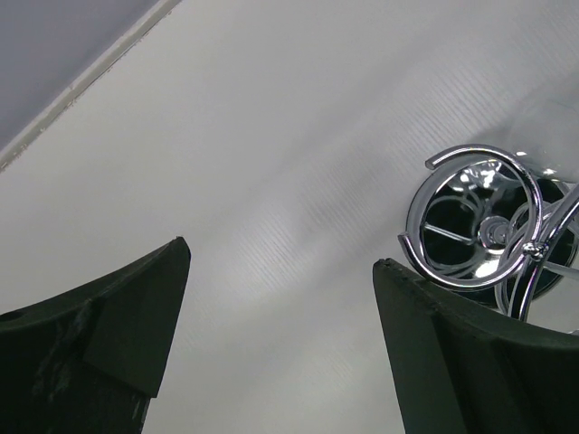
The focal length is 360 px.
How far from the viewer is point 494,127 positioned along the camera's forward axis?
0.327 meters

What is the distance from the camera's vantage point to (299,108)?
351 millimetres

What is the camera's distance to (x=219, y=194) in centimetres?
36.8

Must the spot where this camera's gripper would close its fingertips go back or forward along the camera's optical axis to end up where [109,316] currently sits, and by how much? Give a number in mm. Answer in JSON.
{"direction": "back", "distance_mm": 60}

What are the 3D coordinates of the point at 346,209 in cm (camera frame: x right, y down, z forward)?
(5.4, -1.2, 35.1)

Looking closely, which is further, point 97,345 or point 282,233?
point 282,233

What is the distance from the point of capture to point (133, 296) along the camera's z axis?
0.103 metres

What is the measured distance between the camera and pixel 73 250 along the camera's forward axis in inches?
15.58

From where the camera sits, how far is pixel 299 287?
1.189ft

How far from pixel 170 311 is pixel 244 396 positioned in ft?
0.948

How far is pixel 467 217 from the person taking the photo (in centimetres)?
31.9

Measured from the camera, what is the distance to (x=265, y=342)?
371mm

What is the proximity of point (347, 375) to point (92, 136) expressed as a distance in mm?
373

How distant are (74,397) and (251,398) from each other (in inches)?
13.31

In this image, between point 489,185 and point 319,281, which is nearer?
point 489,185

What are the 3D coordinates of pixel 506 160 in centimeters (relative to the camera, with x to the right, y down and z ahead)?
(18.9, -5.4, 30.9)

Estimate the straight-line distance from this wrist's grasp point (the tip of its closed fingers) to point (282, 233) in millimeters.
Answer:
212

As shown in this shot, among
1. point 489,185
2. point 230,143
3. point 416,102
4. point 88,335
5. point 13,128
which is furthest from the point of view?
point 13,128

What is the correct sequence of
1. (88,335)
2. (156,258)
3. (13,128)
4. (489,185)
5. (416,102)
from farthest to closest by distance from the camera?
(13,128), (416,102), (489,185), (156,258), (88,335)

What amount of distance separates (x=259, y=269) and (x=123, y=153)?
0.193 metres

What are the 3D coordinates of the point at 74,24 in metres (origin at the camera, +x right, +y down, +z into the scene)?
(-0.208, -0.188, 0.336)

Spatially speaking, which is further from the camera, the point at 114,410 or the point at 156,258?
the point at 156,258

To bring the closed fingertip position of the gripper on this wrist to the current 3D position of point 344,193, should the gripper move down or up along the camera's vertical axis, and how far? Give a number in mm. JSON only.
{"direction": "up", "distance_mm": 47}

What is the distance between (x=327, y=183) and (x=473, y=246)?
14.7cm

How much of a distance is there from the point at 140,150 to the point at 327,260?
0.752 feet

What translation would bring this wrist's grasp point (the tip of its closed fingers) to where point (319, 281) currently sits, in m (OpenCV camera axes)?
(0.035, 0.042, 0.210)

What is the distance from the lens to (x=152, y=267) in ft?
0.402
